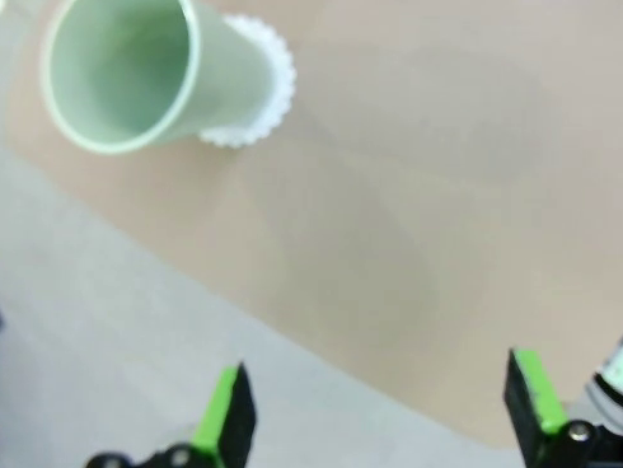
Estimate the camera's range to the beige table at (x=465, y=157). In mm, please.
Estimated at 299 millimetres.

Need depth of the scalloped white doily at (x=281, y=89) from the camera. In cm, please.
Estimated at 30.0 centimetres.

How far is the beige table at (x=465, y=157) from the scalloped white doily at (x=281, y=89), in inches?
I'd say 5.2 inches.

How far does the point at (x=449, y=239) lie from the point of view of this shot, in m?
Roughly 0.322 metres from the viewpoint.

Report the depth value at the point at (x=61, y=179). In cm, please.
It's about 33.8 centimetres away.

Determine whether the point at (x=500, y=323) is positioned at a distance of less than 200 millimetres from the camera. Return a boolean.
False

